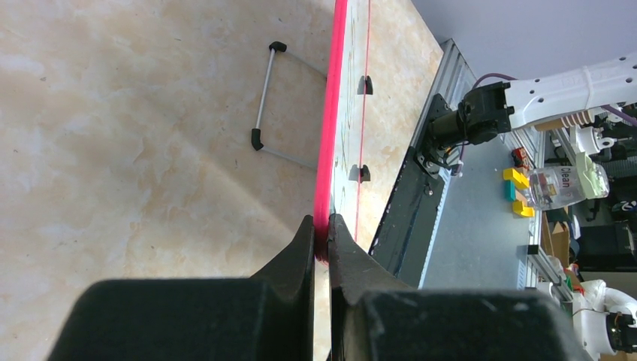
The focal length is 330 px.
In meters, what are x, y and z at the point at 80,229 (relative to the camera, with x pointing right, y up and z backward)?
(-0.198, -0.040, -0.261)

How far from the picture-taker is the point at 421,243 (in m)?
0.555

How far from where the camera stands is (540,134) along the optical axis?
3.728 ft

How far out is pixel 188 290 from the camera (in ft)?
0.110

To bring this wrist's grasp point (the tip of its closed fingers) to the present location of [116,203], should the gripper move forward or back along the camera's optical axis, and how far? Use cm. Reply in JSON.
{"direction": "forward", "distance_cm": 13.2}

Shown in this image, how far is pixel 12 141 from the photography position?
24.5cm

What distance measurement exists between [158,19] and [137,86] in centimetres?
8.2

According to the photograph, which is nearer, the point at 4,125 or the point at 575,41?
the point at 4,125

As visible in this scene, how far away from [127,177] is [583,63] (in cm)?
93.0

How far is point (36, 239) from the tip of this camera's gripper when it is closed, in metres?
0.239

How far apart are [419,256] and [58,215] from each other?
0.480 metres

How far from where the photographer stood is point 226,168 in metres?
0.355

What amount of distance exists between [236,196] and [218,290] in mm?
334

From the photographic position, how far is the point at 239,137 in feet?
1.223

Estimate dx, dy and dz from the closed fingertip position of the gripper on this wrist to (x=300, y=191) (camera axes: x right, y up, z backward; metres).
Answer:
(-0.031, 0.006, -0.265)

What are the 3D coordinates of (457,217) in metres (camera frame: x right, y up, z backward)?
(0.268, -0.074, -0.652)

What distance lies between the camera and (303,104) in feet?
1.466

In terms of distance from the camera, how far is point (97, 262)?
26.4 centimetres

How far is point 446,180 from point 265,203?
42.0cm

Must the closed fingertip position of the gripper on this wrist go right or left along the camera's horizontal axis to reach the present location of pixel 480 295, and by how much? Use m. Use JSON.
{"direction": "right", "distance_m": 0.016}

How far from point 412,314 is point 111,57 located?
1.193 feet

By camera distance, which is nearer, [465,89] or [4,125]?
[4,125]

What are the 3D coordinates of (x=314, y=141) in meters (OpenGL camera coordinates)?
(-0.013, 0.055, -0.447)

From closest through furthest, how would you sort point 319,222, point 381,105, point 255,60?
point 319,222 < point 255,60 < point 381,105

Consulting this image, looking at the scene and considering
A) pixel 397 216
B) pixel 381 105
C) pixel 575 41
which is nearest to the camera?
pixel 397 216

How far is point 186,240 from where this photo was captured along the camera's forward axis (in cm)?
31.3
